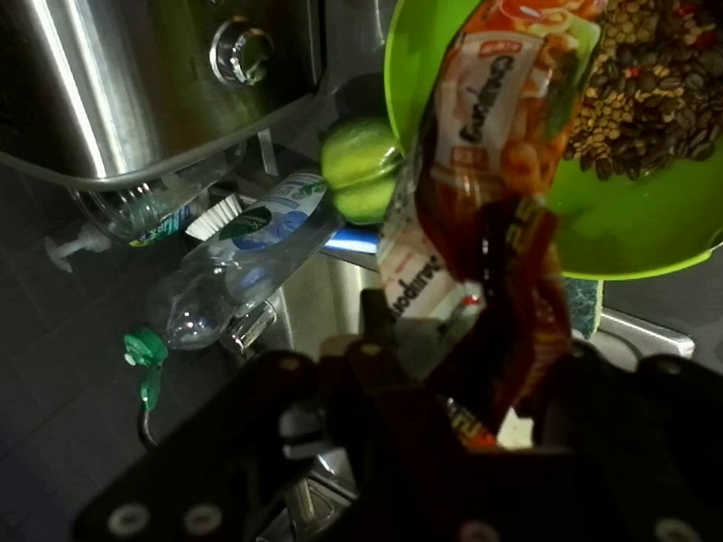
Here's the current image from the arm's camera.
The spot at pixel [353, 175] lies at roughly thirty-seven centimetres from the camera.
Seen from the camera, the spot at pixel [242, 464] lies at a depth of ten centimetres.
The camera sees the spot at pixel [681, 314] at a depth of thirty-eight centimetres.
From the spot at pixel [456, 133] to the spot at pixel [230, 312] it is twenty-eight centimetres.
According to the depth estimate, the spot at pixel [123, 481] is eight centimetres from the camera.
